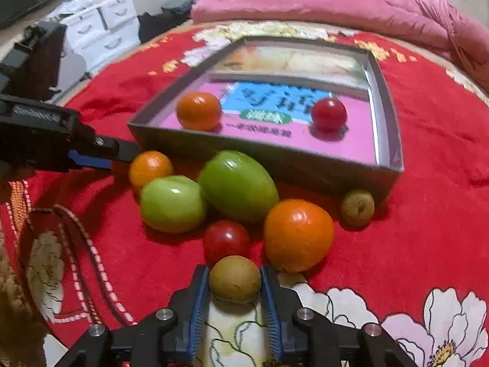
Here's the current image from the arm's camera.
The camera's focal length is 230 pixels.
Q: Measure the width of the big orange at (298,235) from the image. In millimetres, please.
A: 39 millimetres
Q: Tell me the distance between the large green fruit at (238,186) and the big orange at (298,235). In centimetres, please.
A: 4.3 centimetres
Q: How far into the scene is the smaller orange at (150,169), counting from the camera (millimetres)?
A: 163 millimetres
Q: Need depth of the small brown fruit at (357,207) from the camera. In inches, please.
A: 4.9 inches
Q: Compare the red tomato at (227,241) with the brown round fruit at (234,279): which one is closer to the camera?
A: the brown round fruit
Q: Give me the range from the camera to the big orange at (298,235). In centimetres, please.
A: 11.2 centimetres
